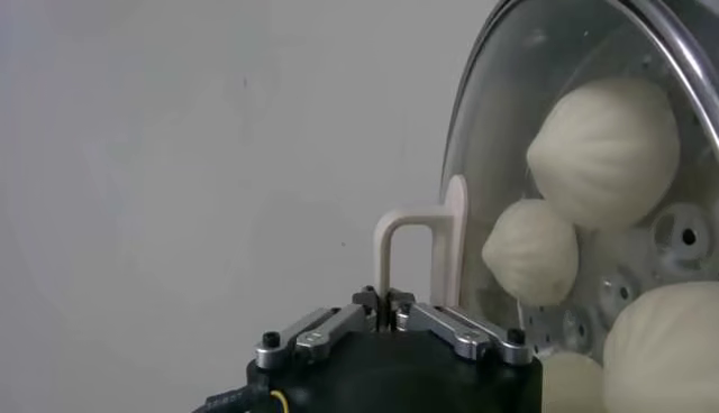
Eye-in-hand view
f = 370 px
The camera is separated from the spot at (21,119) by 50 centimetres.
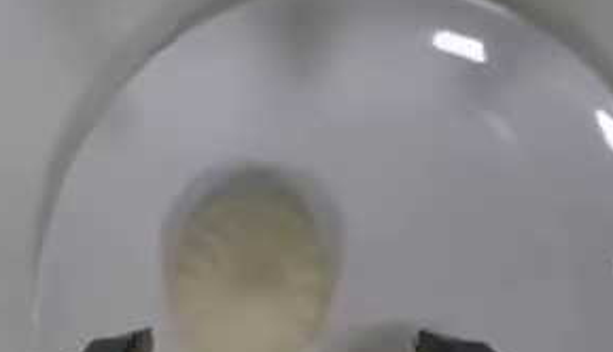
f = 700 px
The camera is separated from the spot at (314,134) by 33 centimetres.
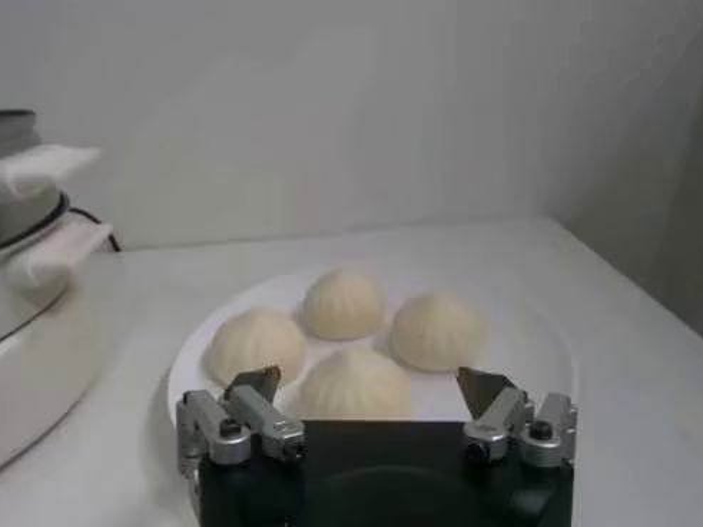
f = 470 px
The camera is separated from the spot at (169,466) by 33 centimetres.
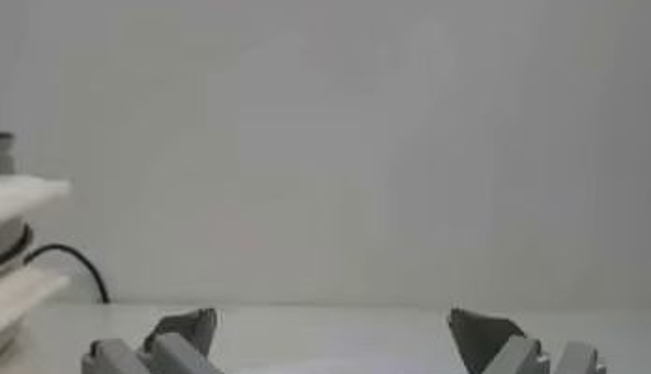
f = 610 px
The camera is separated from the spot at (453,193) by 63 centimetres.
